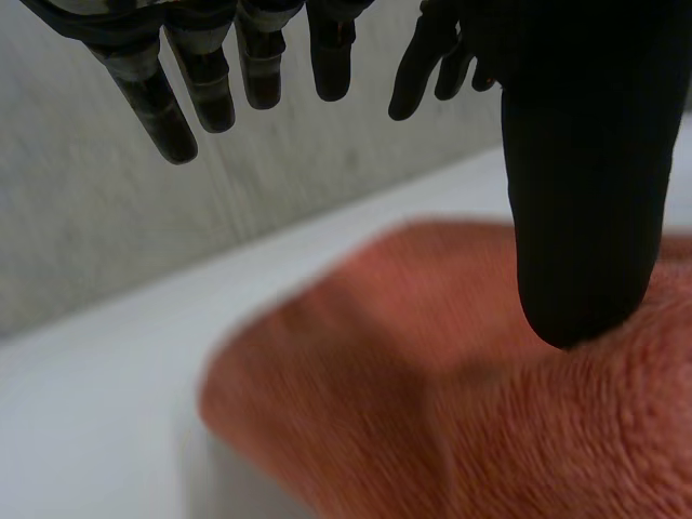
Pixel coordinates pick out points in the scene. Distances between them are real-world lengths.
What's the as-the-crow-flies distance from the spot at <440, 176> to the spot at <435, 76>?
17.9cm.
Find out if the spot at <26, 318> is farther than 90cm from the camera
No.
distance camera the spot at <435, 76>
74.7cm.
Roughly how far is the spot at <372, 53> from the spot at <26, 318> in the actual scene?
62.5cm.
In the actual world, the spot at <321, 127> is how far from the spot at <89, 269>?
39.0cm.
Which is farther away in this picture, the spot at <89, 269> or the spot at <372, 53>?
The spot at <372, 53>.
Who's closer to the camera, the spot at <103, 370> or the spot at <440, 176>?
The spot at <103, 370>.
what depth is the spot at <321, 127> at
66.7cm.
